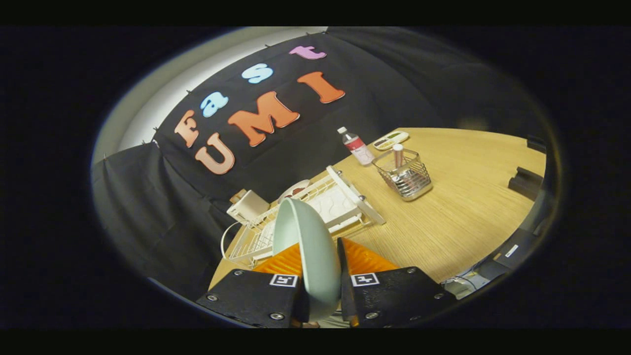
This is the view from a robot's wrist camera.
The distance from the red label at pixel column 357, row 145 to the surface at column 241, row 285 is 0.539 meters.
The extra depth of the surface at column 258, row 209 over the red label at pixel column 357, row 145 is 0.218 meters.
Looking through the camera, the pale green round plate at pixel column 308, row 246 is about 0.093 meters away.
